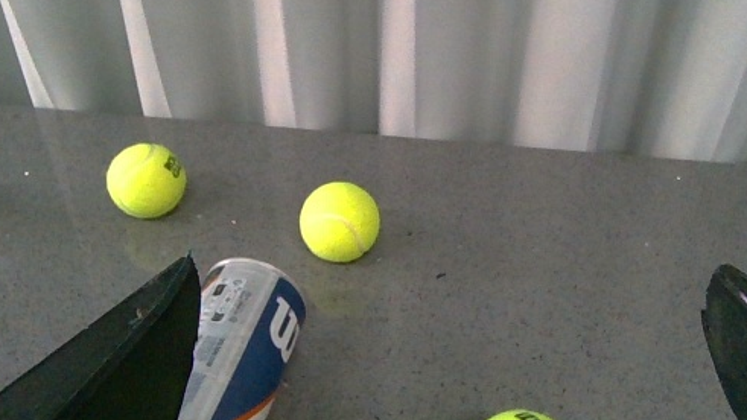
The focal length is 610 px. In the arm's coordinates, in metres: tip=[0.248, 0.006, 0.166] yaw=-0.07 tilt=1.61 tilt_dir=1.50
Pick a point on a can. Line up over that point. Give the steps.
Can: pixel (244, 372)
Going straight down, the gripper lands: below the image
Offset right in the image ≈ -0.099 m
Offset up in the image ≈ 0.170 m
Image right, in the arm's axes = (cos(yaw), sin(yaw)) = (cos(-0.07), sin(-0.07)) = (0.998, -0.070)
Image up, in the arm's axes = (-sin(yaw), cos(yaw)) = (0.070, 0.998)
Move = offset right · image right + offset up · image up = -0.099 · (0.998, -0.070) + 0.170 · (0.070, 0.998) = (-0.087, 0.177) m
Target = tip + move = (0.248, 0.006) + (-0.087, 0.177) = (0.161, 0.183) m
Length of the move = √((-0.087)² + 0.177²) = 0.197 m
Already lined up (within 0.02 m)? 0.197 ≥ 0.02, so no
